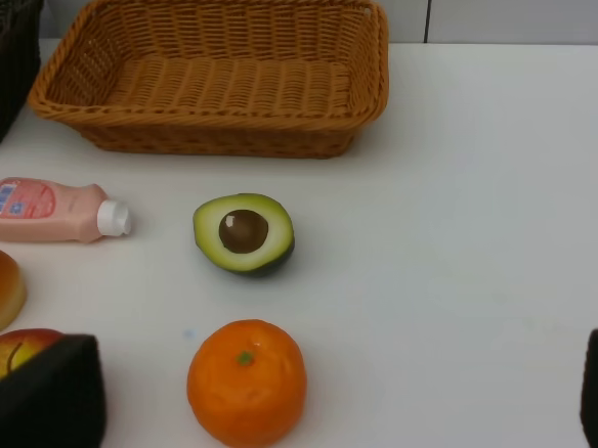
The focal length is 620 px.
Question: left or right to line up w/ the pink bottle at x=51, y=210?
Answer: left

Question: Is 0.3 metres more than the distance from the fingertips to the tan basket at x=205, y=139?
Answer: nope

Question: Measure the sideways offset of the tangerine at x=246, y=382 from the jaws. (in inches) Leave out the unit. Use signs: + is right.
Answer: -1.9

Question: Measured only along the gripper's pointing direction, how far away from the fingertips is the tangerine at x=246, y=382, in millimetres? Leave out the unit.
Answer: 187

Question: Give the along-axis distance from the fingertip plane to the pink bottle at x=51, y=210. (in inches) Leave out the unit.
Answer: 13.4

